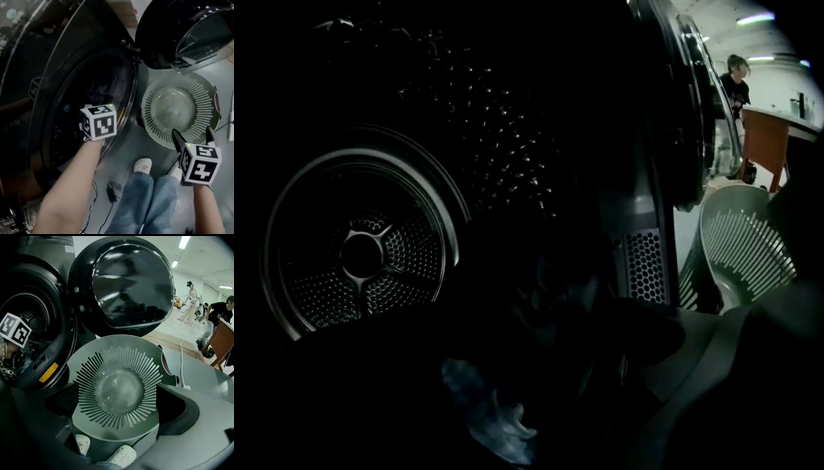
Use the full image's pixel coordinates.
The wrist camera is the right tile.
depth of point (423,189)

28.2 cm.

